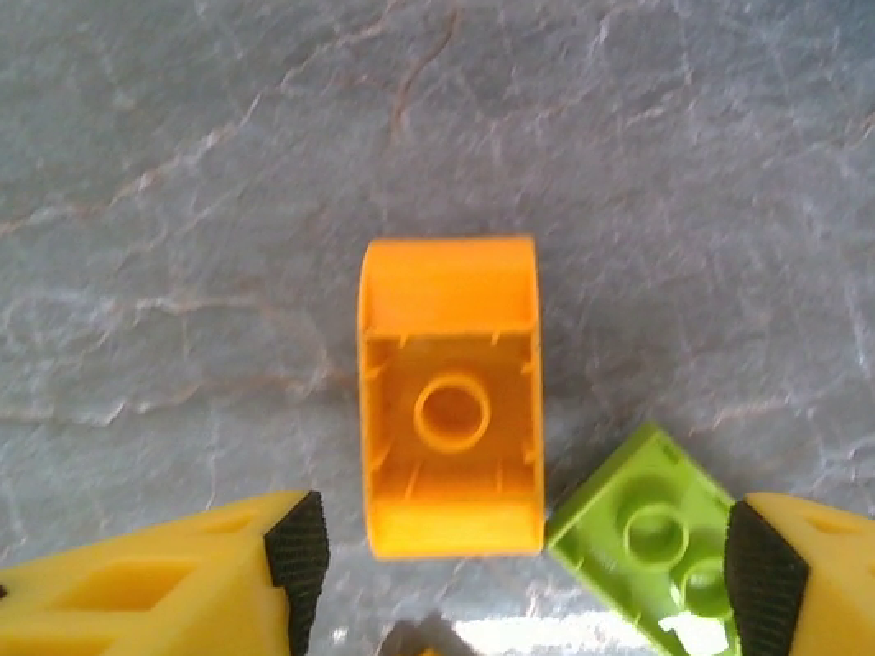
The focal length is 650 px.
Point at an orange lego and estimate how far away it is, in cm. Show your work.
Pixel: (448, 306)
Edges: (446, 240), (454, 554)
Apparent size = √((454 − 446)² + (554 − 240)²) = 314 px
Physical size ≈ 5.8 cm
Depth = focal length × physical size / apparent size = 650 × 5.8 / 314 = 12.0 cm
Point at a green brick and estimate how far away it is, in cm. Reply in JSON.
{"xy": [642, 530], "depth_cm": 13.0}
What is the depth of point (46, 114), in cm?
13.0
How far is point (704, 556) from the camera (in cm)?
12.9
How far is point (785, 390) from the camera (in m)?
0.139
